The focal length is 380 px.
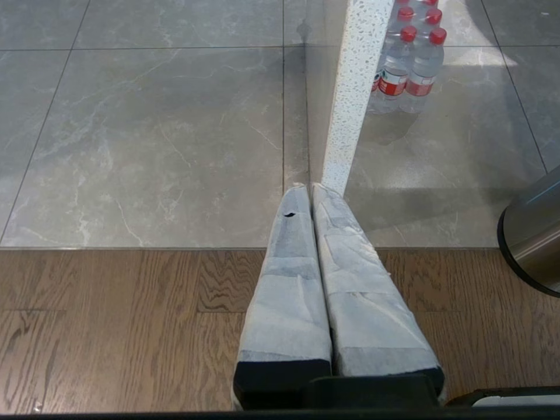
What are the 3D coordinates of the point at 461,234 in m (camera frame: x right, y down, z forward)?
(0.386, 0.054, 0.813)

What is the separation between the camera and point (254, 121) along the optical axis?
0.96m

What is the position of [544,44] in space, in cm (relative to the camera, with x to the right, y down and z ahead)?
(74.4, -46.6, 108.2)

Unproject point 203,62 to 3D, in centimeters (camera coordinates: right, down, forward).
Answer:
(-21.6, -41.0, 106.4)

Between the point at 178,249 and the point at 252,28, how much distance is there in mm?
715

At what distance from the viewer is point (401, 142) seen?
0.93 m

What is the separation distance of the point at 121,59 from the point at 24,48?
29.7cm

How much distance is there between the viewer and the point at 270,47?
42.93 inches

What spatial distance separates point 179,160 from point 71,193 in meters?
0.26

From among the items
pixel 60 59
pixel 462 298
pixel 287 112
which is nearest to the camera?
pixel 462 298

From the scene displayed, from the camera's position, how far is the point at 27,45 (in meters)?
1.10

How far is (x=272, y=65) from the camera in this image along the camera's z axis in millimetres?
1057

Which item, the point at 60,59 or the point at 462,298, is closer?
the point at 462,298

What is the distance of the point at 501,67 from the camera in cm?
104.1

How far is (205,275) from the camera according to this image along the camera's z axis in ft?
2.53

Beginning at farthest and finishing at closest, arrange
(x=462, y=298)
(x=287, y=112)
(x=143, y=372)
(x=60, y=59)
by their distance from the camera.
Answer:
1. (x=60, y=59)
2. (x=287, y=112)
3. (x=462, y=298)
4. (x=143, y=372)

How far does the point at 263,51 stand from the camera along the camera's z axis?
108.3 centimetres

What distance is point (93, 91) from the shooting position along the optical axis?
101.6 cm

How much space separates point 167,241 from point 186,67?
1.717 feet

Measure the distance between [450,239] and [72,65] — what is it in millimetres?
1088

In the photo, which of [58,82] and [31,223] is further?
[58,82]

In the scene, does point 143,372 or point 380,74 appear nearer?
point 143,372

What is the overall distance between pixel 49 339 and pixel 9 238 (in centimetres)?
25.6
